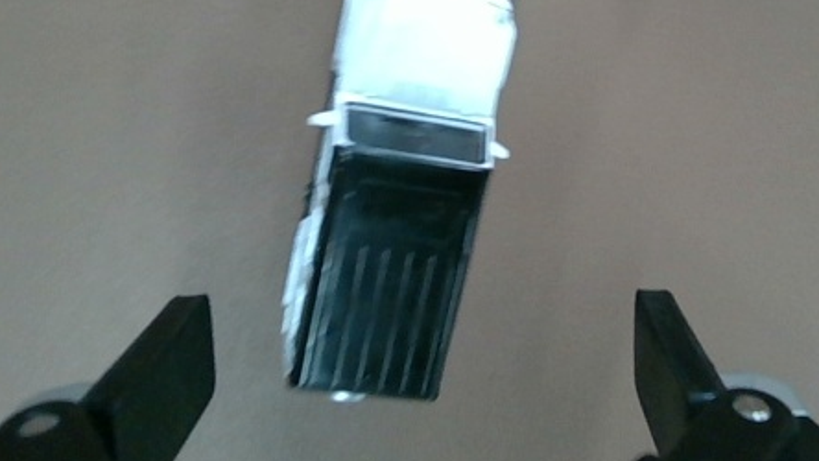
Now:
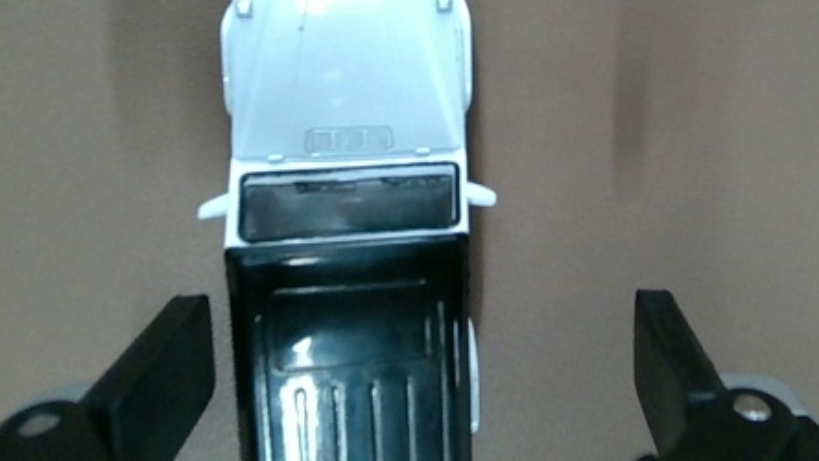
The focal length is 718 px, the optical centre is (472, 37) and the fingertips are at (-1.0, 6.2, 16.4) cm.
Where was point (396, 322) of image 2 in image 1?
[433, 216]
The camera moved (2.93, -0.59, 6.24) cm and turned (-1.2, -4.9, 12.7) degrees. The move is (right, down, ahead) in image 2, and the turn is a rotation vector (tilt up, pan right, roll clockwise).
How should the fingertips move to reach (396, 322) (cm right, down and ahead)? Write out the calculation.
In image 1: (433, 216)
Lens distortion: small
Corrected for the turn = (433, 216) rotated by (1.2, 4.9, -12.7) degrees = (532, 198)
Parallax in x = 532 − 396 = 136 px
Pixels from centre = 532 − 472 = 60 px
Depth = (focal length × move right − pixels from centre × move ahead) / parallax = (718 × 2.93 − 60 × 6.24) / 136 = (2103.74 − 374.4) / 136 = 1729.34 / 136 = 12.7 cm
Right of the camera = (x − centre x) × depth / focal length = (396 − 472) × 12.7 / 718 = -1.3 cm
Down from the camera = (y − centre y) × depth / focal length = (322 − 37) × 12.7 / 718 = 5.0 cm
From the fingertips = (right, down, depth) − fingertips = (-1.3, 5.0, 12.7) − (-1.0, 6.2, 16.4) = (-0.3, -1.2, -3.7) cm
Is that point where the fingertips would close? maybe
